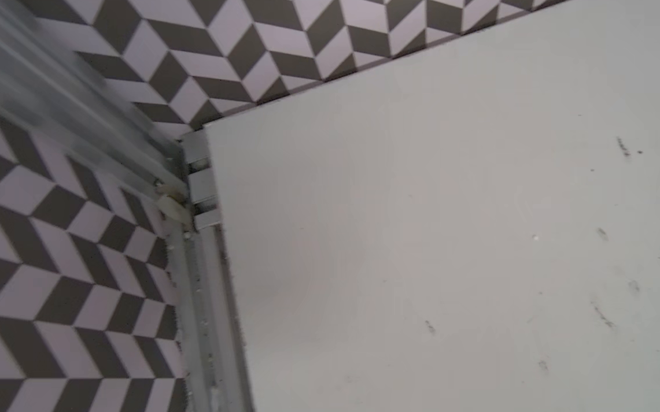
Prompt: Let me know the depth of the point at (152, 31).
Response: 26.7 cm

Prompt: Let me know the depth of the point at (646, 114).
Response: 22.3 cm

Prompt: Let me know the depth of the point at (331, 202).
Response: 25.5 cm

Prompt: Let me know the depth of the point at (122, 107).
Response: 30.2 cm

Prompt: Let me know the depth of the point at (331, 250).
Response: 24.2 cm

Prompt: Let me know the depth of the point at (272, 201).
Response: 26.8 cm

